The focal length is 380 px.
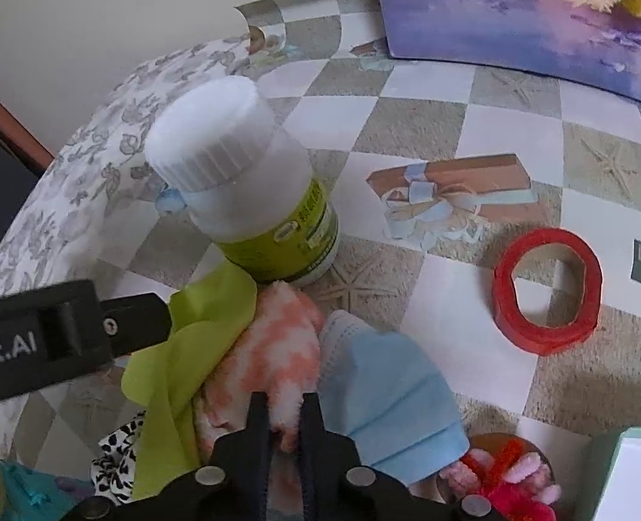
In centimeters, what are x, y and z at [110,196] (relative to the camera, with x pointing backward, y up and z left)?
(-32.0, 6.8, 20.1)

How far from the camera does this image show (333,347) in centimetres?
14.1

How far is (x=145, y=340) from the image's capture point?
4.56 inches

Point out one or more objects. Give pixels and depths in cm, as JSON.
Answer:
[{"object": "green label", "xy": [285, 241], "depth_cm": 15.8}, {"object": "pink-and-white fluffy cloth", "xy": [273, 350], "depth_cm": 13.0}, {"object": "lime green cloth", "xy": [187, 357], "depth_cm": 13.5}, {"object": "blue face mask", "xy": [389, 393], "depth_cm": 12.8}, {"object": "red tape roll", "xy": [548, 289], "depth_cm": 15.3}]

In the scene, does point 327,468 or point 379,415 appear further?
point 379,415

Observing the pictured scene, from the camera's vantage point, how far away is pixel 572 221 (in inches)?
6.46

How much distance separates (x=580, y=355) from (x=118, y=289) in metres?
0.287

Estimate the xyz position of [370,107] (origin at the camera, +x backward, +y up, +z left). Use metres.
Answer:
(-0.256, 0.112, -0.038)

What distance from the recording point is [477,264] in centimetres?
17.2

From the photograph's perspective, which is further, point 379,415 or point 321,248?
point 321,248

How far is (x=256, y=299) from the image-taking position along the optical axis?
0.505 ft

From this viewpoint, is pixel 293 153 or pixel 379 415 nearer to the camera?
pixel 379 415

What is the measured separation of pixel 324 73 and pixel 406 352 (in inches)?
10.09

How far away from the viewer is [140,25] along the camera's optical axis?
47.2 centimetres

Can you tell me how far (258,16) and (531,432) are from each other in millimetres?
433

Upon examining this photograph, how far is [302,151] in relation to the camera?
0.155 metres

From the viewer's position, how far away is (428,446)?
11.4cm

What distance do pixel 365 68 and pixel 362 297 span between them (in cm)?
20.9
